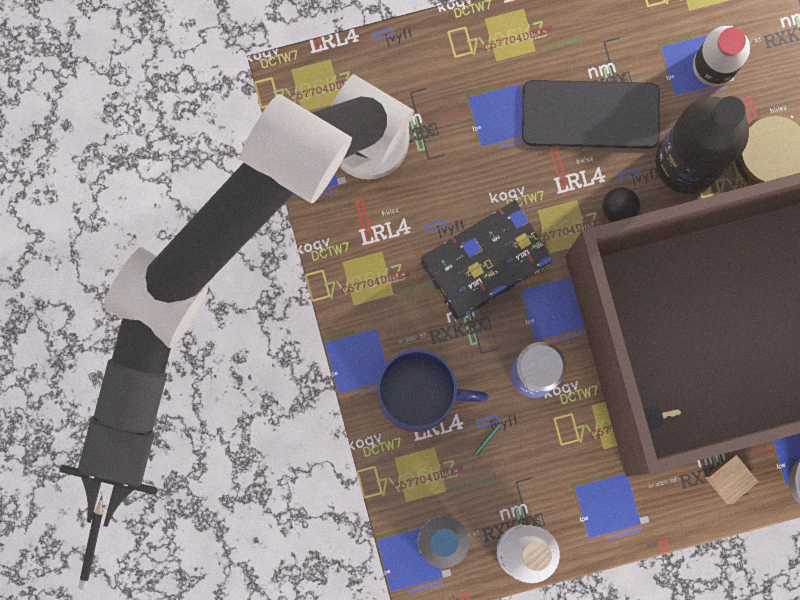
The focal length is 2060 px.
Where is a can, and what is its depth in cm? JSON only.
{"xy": [538, 369], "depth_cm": 220.7}
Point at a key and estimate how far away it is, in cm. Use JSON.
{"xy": [657, 416], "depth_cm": 233.0}
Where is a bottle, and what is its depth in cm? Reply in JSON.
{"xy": [443, 542], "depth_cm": 220.7}
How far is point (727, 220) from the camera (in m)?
2.33
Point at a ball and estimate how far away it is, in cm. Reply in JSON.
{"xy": [620, 204], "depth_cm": 231.7}
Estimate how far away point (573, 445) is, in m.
2.33
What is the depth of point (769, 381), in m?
2.34
